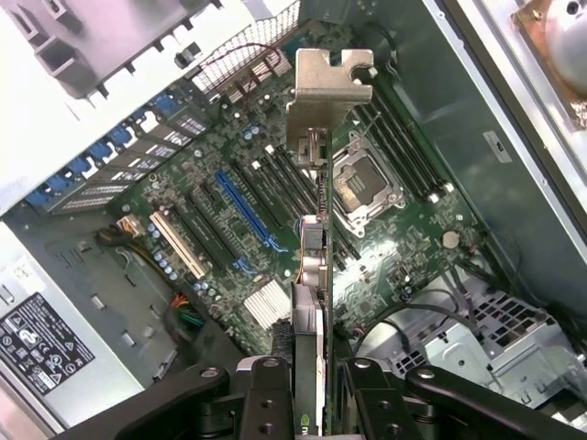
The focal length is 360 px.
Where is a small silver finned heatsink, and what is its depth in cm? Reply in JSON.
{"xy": [267, 302], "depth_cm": 40.8}
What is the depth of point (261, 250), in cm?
40.6
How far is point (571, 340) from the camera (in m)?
0.34
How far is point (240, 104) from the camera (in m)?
0.38
